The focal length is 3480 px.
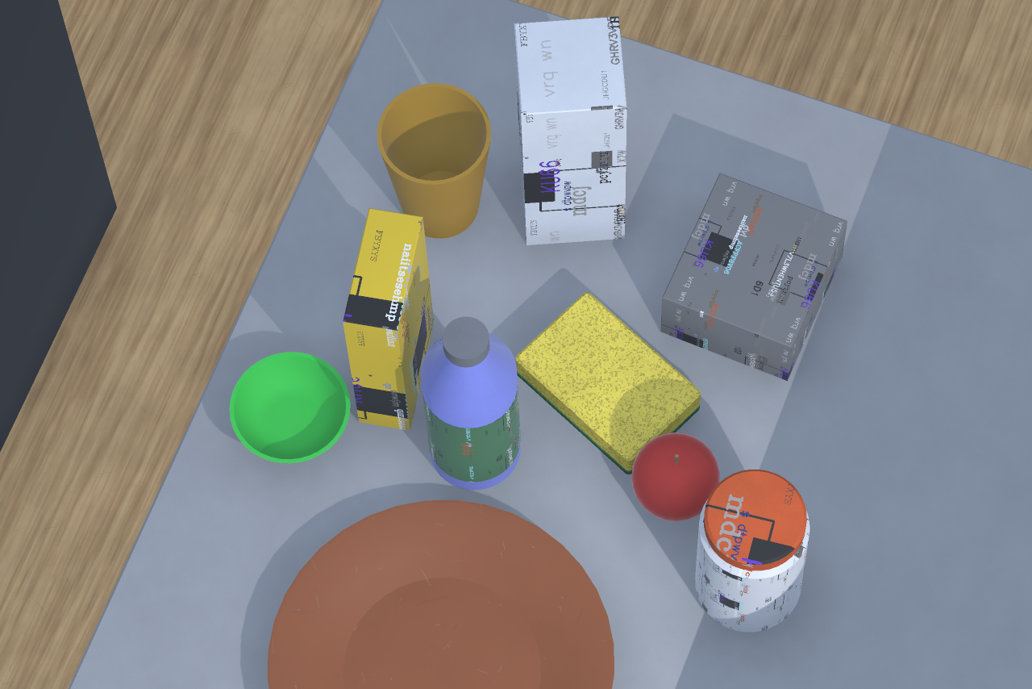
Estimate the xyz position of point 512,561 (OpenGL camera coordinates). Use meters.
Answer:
(-0.002, -0.146, -2.352)

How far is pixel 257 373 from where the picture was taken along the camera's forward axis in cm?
240.5

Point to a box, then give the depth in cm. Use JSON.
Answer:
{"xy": [572, 129], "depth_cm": 230.6}

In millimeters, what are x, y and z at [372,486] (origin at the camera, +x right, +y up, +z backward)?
(-99, -98, -2390)

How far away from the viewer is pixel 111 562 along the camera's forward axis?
10.059ft

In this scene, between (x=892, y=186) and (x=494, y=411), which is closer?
(x=494, y=411)

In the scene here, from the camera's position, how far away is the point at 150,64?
3.270 m

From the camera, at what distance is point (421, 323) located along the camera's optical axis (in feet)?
7.773

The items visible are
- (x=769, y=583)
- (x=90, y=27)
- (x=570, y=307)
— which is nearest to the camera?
(x=769, y=583)

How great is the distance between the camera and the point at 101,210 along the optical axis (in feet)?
10.380

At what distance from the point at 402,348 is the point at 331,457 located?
0.140 m

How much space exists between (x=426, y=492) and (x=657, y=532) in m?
0.161

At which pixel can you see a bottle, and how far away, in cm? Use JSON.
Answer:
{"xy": [471, 406], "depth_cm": 226.5}

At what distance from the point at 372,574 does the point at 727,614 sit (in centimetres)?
24.2

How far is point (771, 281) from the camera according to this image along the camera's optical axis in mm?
2382

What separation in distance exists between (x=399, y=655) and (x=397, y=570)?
59 mm

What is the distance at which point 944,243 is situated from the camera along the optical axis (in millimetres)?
2456

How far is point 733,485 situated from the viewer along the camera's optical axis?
224.6cm

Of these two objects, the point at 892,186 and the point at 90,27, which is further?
the point at 90,27
